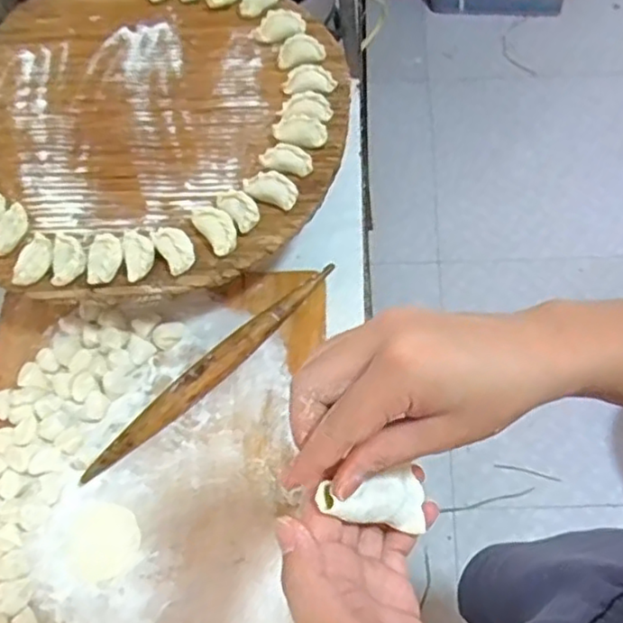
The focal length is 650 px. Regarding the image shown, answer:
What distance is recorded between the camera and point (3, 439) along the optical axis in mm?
694

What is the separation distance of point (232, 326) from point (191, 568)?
0.258m

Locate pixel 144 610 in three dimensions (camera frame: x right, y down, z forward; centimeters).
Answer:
(-15.5, 28.1, 60.9)

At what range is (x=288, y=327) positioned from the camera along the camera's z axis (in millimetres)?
732

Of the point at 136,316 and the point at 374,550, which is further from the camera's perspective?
the point at 136,316

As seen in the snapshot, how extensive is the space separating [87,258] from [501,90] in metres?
1.529

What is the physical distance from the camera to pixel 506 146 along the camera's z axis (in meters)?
1.784

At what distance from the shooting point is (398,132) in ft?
6.043

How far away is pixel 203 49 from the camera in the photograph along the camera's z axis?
0.823 metres

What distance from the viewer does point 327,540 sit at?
0.937 feet

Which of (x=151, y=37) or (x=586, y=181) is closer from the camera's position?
(x=151, y=37)

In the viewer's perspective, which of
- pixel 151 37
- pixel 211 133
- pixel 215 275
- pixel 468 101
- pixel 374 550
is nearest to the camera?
pixel 374 550

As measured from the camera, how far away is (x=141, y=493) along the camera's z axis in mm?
665

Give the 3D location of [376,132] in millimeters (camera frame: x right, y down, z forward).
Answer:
(185, -496, 1862)

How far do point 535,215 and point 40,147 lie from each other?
3.950ft

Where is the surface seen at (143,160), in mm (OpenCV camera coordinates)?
(-179, -162, 746)

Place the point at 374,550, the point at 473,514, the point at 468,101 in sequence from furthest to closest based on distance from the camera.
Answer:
the point at 468,101
the point at 473,514
the point at 374,550

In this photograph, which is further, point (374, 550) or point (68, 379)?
point (68, 379)

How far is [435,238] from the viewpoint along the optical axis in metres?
1.638

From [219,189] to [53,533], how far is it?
383mm

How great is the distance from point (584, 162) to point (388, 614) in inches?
63.72

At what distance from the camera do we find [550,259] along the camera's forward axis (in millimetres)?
1522

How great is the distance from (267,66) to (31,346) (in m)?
0.418
